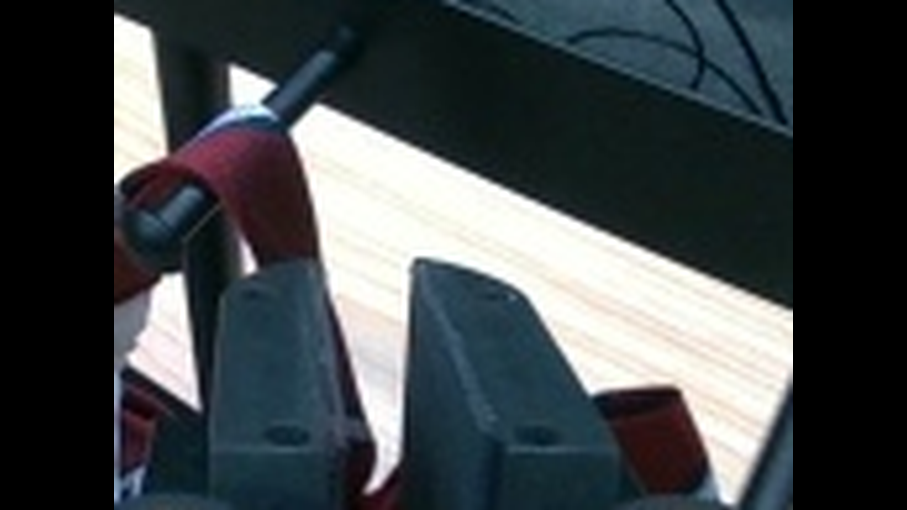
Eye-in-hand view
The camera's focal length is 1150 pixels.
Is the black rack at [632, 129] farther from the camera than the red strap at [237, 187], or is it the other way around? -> the black rack
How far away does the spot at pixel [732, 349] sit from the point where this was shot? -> 36.0 cm
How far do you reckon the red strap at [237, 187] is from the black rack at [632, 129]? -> 4.7 cm
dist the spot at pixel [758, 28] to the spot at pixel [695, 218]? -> 156.9 cm
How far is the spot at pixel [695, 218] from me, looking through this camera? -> 13.8 cm
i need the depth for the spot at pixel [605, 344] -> 35.6 cm
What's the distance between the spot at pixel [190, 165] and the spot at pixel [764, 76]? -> 152.6 cm
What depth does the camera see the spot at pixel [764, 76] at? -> 156.3 cm
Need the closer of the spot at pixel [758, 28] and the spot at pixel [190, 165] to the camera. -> the spot at pixel [190, 165]
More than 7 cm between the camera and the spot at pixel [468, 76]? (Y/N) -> Y
